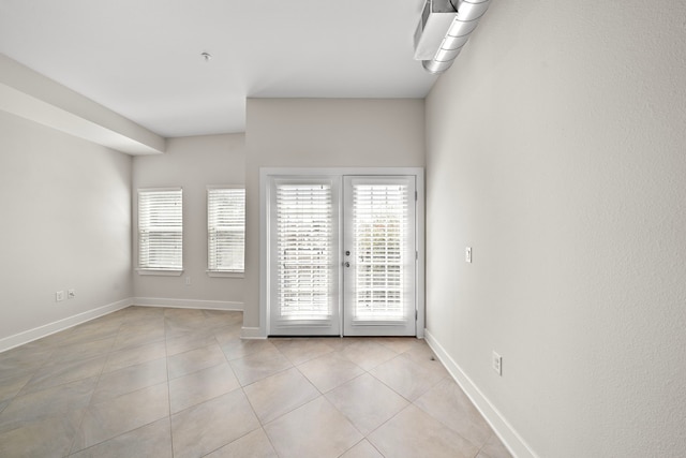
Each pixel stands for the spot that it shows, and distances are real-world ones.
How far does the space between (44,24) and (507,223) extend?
3.59 m

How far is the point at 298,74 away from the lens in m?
2.65

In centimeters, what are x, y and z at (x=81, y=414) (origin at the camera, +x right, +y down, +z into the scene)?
(-184, 130, 184)

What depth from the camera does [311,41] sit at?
7.16ft

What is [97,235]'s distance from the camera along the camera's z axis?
12.9 feet

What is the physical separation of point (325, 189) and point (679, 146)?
8.51 feet

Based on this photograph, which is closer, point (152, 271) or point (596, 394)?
point (596, 394)

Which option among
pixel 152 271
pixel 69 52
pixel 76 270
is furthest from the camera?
pixel 152 271

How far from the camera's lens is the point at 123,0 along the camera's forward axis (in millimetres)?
1782

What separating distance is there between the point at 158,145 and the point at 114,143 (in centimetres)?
54

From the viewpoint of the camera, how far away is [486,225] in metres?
1.79

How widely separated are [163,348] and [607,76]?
13.1ft

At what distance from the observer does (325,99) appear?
310 cm

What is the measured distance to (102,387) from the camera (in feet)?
7.08

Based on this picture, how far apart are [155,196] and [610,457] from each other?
5.60 meters

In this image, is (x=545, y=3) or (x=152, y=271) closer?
(x=545, y=3)

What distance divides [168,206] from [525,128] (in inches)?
194

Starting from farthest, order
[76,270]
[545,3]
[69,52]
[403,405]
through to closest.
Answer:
1. [76,270]
2. [69,52]
3. [403,405]
4. [545,3]

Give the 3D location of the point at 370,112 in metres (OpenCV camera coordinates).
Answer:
(0.32, -1.38, 3.10)

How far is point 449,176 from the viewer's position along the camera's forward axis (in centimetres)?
240

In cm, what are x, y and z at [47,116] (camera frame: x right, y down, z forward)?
(-331, -126, 294)

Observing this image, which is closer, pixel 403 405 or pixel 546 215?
pixel 546 215

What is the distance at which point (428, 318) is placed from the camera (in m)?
2.97
